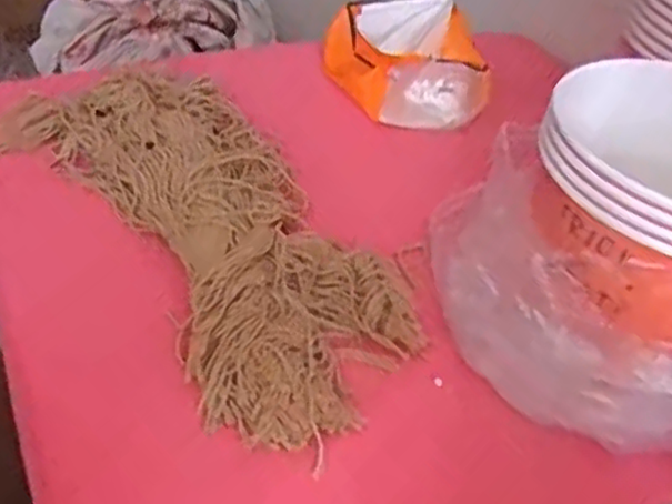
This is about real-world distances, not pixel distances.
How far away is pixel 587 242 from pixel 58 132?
39.9 centimetres

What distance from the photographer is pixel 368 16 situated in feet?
2.402

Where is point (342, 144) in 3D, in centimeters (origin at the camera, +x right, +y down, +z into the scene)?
(0.7, -12.1, 87.0)

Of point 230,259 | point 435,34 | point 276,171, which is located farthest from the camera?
point 435,34

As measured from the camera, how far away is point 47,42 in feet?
4.292

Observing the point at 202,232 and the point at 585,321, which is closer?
the point at 585,321

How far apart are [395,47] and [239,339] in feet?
1.230

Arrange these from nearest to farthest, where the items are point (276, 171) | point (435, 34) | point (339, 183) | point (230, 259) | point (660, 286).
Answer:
point (660, 286)
point (230, 259)
point (276, 171)
point (435, 34)
point (339, 183)

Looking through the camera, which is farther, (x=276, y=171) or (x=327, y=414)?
(x=276, y=171)

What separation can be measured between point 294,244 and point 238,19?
813 millimetres

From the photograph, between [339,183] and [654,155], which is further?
[339,183]

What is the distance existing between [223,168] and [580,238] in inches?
10.07

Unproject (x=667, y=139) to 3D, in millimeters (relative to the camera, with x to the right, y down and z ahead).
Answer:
(210, -72, 499)

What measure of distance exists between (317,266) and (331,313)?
0.031 metres

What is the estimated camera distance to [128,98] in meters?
0.587

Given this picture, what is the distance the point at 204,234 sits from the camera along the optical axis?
1.626 feet

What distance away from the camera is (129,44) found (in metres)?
1.228

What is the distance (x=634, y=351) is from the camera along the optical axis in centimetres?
41.2

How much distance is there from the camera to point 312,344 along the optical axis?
45.6cm

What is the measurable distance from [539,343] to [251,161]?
0.259 metres

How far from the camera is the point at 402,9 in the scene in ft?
2.374

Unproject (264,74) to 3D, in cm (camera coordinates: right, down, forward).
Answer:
(-7.2, -17.9, 77.7)

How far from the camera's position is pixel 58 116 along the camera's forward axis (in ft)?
1.926
